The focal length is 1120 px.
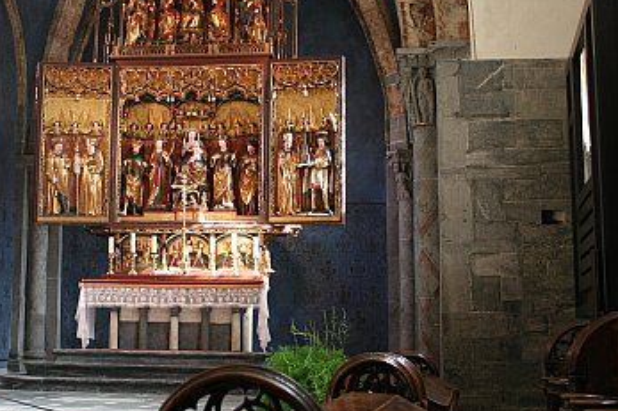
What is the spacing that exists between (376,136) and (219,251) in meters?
5.84

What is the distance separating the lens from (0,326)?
61.3ft

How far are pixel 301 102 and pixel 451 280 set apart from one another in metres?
3.84

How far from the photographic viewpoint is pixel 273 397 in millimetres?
2994

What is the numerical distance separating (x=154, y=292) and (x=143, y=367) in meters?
1.15

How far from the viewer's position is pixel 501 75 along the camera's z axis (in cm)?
1129

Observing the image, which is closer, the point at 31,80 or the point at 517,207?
the point at 517,207

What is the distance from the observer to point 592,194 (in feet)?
29.6

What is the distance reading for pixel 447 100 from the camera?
1133 centimetres

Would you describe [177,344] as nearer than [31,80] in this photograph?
Yes

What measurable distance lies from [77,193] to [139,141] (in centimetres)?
118

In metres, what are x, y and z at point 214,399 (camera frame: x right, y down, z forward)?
(-0.26, 0.54, 3.12)

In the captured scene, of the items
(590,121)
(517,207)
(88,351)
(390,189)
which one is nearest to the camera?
(590,121)

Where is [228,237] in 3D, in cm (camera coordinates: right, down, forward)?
(-106, 42, 1478)

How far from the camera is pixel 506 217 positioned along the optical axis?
11100mm

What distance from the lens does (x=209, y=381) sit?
2996 mm

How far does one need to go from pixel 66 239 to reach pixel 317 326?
468 cm

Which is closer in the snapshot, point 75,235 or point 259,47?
point 259,47

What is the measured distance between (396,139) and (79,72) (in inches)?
194

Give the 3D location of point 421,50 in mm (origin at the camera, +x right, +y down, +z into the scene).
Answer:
(1160, -1609, 11719)

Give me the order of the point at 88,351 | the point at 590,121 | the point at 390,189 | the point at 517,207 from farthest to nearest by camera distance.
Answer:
the point at 390,189, the point at 88,351, the point at 517,207, the point at 590,121

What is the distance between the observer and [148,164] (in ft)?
48.3

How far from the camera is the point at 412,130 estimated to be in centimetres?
1219
